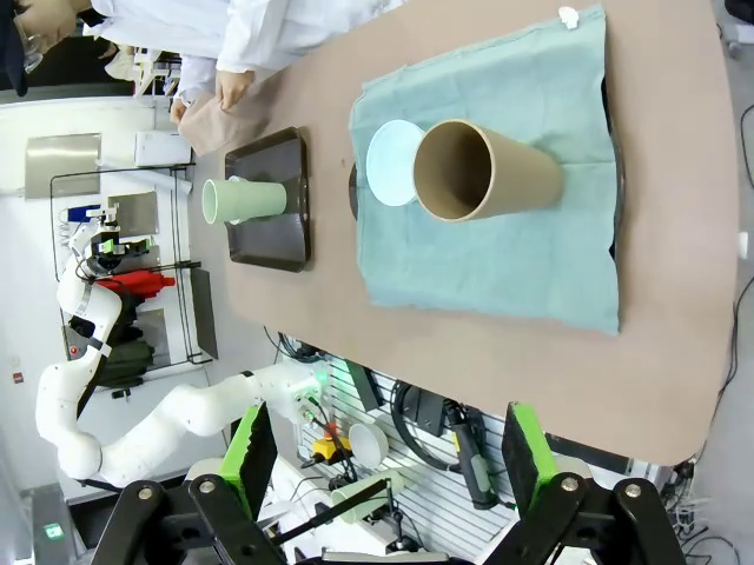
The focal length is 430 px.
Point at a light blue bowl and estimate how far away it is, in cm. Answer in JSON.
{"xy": [394, 146], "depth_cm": 53.8}
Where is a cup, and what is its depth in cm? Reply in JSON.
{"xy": [475, 173], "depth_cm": 42.6}
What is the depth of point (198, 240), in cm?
395.2
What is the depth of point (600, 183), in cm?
38.0
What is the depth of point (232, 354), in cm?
364.8
